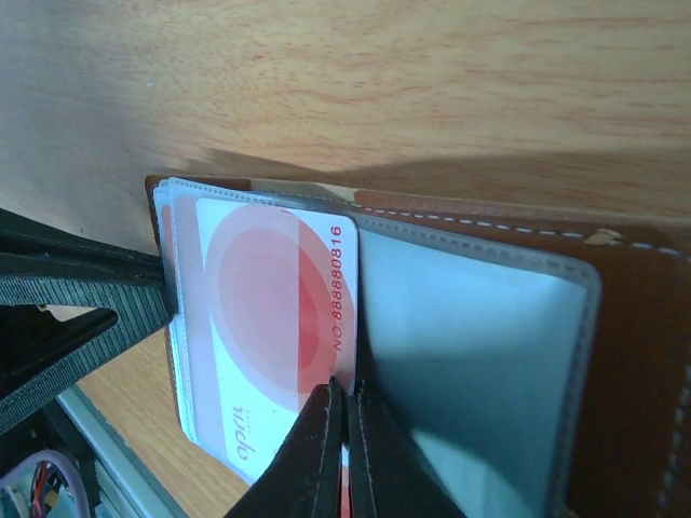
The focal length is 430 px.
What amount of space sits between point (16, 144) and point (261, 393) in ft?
0.82

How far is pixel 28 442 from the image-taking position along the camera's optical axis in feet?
1.08

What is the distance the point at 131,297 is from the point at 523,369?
0.362ft

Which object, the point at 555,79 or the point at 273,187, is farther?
the point at 273,187

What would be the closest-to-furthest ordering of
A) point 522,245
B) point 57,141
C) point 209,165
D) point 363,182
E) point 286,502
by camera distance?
point 286,502
point 522,245
point 363,182
point 209,165
point 57,141

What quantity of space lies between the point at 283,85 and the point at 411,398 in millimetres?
77

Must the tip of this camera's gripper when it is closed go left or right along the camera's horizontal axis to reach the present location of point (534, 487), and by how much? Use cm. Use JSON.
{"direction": "right", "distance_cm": 3.4}

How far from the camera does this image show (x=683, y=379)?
6.2 cm

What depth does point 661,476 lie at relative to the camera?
0.07 meters

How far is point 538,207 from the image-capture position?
7.0 cm

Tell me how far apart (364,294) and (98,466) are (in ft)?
1.01

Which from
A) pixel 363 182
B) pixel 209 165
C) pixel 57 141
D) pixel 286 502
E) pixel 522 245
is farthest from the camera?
pixel 57 141

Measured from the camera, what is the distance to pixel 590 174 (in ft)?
0.21

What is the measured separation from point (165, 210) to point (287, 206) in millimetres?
56

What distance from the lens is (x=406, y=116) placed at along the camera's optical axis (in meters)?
0.08

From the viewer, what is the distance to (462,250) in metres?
0.07

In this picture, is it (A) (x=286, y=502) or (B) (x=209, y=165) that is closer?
(A) (x=286, y=502)

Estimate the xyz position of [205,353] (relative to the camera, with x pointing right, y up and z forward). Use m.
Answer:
(-0.043, -0.031, 0.133)

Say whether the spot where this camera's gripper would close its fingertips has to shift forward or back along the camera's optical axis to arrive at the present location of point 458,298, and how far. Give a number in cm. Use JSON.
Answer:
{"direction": "back", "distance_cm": 1.9}

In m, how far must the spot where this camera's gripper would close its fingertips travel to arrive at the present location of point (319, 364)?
0.01

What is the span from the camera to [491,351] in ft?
0.25

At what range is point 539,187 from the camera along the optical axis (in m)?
0.07

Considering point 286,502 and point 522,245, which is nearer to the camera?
point 286,502

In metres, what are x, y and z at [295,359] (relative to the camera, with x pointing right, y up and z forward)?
(-0.012, -0.026, 0.105)

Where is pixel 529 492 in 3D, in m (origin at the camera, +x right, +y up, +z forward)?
(0.034, -0.043, 0.076)

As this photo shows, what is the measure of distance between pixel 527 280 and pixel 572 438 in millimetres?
29

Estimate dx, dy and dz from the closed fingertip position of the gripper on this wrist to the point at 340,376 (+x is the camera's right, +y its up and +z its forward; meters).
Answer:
(-0.001, 0.007, 0.001)
